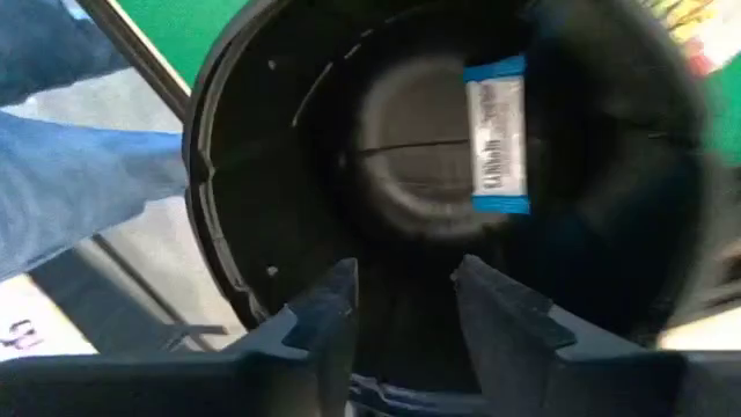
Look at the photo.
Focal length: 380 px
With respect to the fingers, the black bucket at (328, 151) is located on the left.
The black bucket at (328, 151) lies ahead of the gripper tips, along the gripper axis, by 0.13 m.
